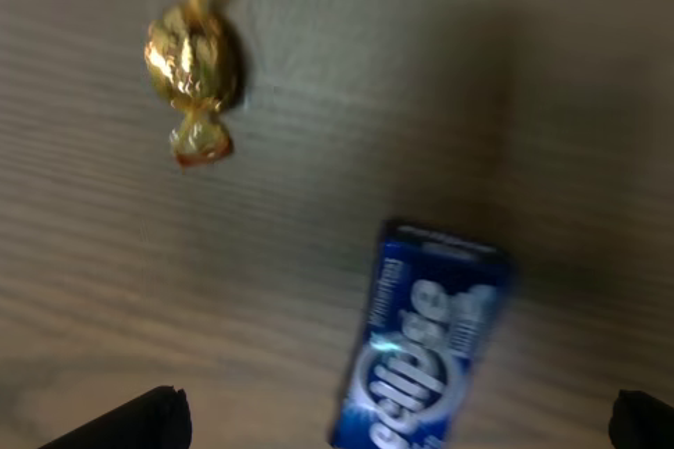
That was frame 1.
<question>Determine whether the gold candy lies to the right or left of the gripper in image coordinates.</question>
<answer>left</answer>
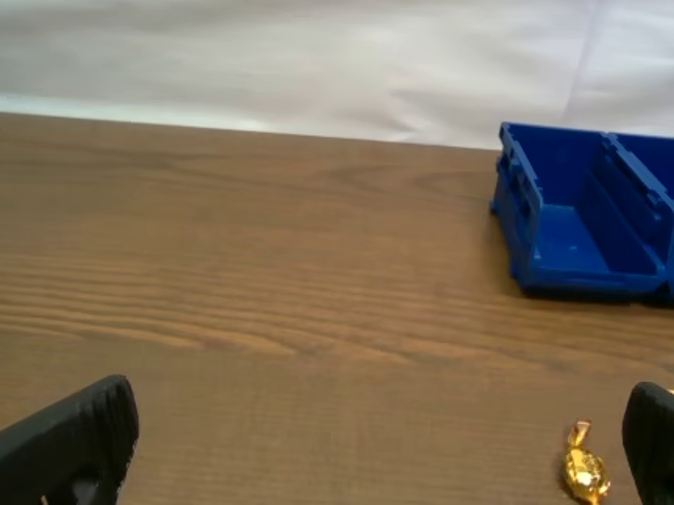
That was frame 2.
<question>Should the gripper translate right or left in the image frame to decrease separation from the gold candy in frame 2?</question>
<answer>right</answer>
